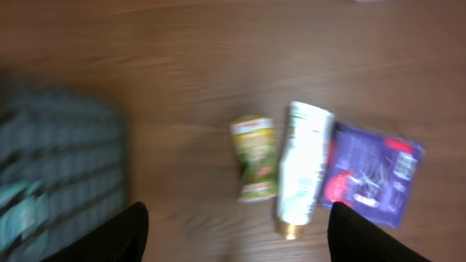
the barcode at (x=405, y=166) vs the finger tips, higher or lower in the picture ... Higher.
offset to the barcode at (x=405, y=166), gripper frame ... 246 mm to the right, 121 mm down, 210 mm forward.
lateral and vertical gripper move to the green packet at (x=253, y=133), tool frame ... 30 mm to the right, 92 mm down.
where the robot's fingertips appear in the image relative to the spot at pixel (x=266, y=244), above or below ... Above.
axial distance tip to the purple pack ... 217 mm.
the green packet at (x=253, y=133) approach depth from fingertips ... 259 mm.
